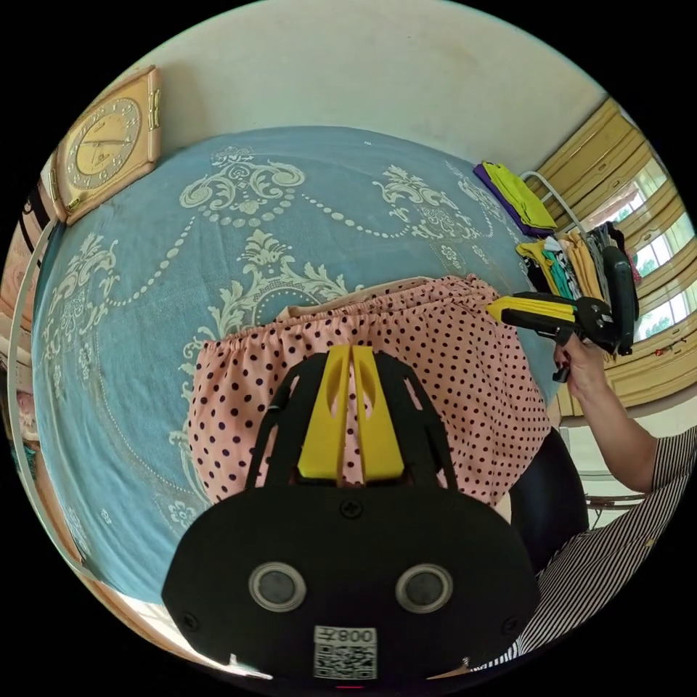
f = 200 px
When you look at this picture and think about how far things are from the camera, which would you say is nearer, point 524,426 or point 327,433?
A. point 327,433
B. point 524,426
A
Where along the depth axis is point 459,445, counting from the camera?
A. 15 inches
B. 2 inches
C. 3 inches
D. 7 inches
D
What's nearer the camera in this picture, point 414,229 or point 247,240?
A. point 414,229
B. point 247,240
B
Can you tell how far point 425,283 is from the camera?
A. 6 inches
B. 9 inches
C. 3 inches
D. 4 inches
B
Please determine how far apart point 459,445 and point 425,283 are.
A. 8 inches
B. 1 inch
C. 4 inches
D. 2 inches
A
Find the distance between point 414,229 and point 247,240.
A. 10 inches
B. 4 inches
A
